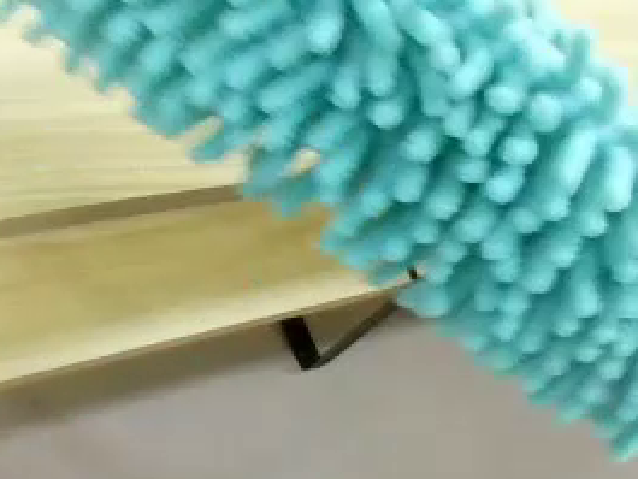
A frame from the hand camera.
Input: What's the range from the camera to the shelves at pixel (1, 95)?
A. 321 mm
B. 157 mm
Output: A
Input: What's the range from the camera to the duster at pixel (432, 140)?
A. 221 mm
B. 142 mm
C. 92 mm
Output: A
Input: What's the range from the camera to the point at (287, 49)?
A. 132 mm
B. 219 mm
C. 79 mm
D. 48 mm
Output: B
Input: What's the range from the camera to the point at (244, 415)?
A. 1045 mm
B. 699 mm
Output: B
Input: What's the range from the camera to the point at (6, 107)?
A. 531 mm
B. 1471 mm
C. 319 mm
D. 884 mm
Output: C
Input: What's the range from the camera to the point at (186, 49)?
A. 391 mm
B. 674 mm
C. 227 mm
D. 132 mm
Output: C
